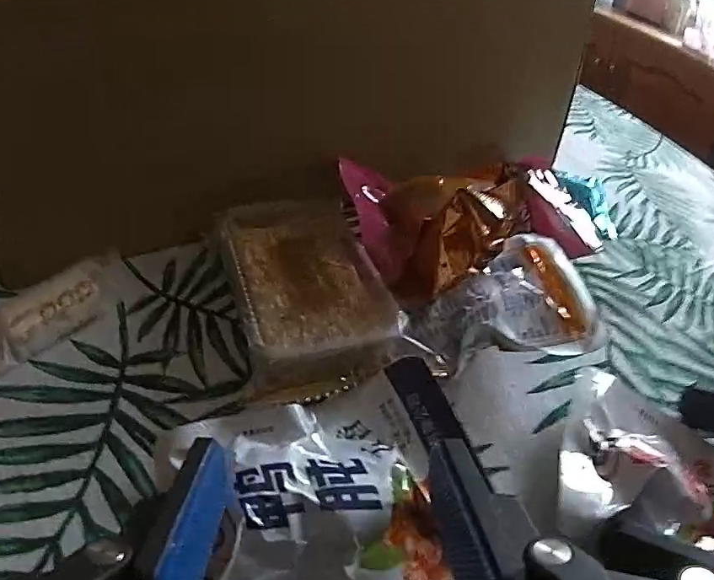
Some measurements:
Determine whether point [101, 464] or point [614, 77] is closer to the camera.
1: point [101, 464]
2: point [614, 77]

1: point [101, 464]

I'd like the distance from the camera to point [552, 292].
1: 1.223 m
2: 0.342 m
3: 0.647 m
4: 0.181 m

4: 0.181 m

Say whether point [333, 88] is located less than 0.4 m from the camera that shot this.
1: Yes
2: No

1: Yes

What's the distance from my viewpoint to point [589, 197]?
1: 0.430 m
2: 0.091 m
3: 0.153 m
4: 0.256 m

4: 0.256 m

